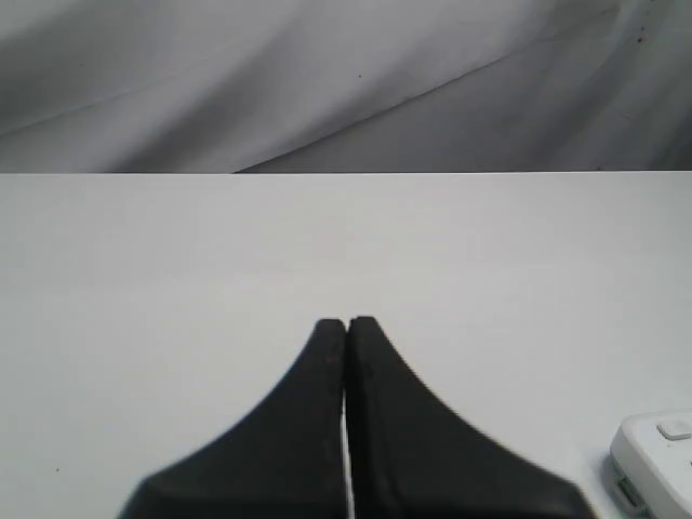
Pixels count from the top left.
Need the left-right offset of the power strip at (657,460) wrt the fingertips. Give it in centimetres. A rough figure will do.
17 cm to the right
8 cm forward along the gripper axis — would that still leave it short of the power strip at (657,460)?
Yep
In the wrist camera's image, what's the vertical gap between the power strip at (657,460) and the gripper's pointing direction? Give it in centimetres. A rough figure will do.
14 cm down
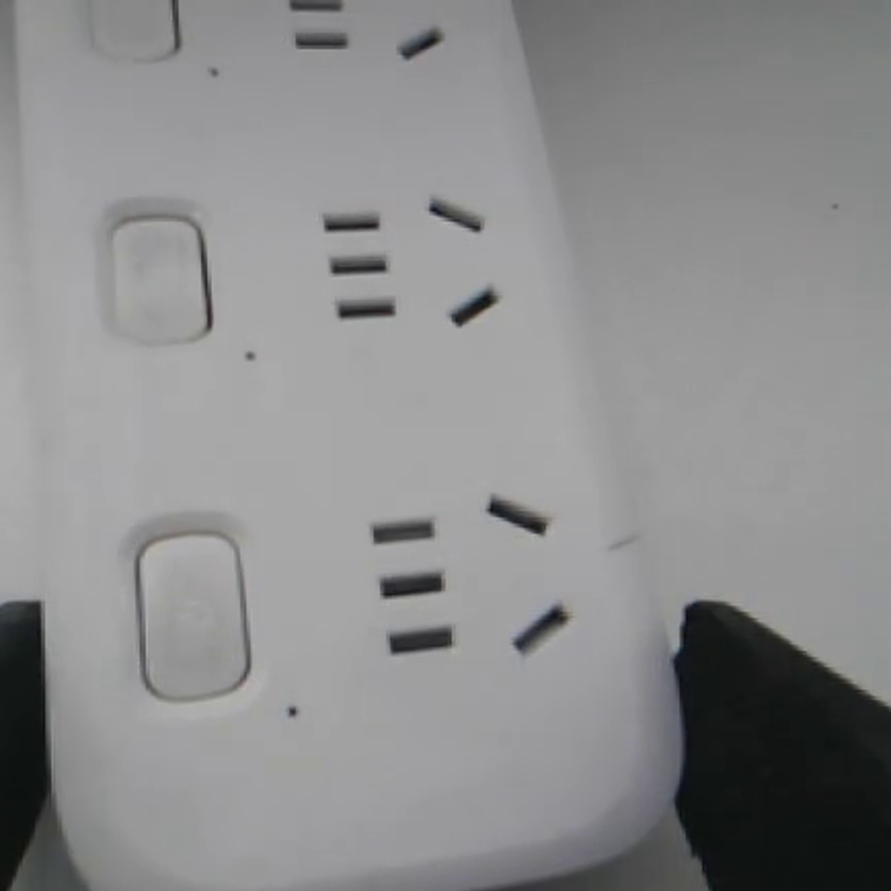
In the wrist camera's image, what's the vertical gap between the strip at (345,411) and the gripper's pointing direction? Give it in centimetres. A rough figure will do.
3 cm up
